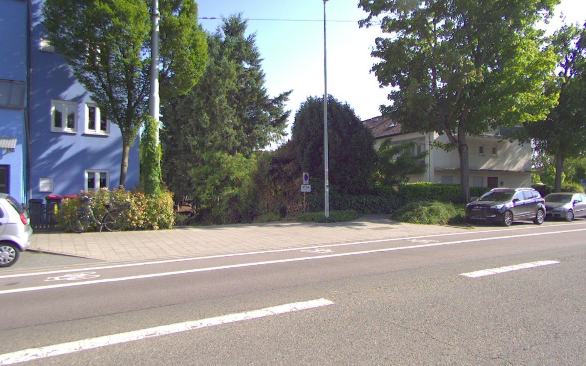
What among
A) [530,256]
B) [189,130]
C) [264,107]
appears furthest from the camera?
[189,130]

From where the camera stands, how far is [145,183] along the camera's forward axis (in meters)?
13.3

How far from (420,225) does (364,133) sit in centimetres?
643

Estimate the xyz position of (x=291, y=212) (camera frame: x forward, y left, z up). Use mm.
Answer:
(21040, 92, -1552)

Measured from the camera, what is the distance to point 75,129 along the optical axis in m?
15.1

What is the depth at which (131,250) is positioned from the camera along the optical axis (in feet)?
31.0

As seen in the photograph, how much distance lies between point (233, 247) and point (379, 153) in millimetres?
15381

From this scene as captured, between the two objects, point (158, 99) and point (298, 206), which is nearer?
point (158, 99)

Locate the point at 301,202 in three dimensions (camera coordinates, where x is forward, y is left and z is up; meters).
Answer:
(20.39, -0.43, -1.01)

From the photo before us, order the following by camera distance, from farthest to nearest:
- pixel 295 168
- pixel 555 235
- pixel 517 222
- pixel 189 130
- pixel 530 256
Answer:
pixel 189 130 > pixel 295 168 > pixel 517 222 > pixel 555 235 > pixel 530 256

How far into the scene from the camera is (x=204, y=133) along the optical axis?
30609 millimetres

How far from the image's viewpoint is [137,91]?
14.0 m

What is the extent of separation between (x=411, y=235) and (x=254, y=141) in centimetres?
2168

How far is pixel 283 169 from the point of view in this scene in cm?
2218

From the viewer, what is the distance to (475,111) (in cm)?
2084

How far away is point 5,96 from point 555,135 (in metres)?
30.6

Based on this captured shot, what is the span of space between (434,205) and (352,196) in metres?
4.48

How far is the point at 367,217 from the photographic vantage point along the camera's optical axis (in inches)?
726

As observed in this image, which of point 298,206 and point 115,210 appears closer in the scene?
point 115,210

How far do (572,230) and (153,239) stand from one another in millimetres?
14133

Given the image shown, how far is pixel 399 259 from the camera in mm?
7764

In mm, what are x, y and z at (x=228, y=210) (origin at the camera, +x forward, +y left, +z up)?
(27366, 4753, -1969)

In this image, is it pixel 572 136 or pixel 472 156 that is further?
pixel 472 156
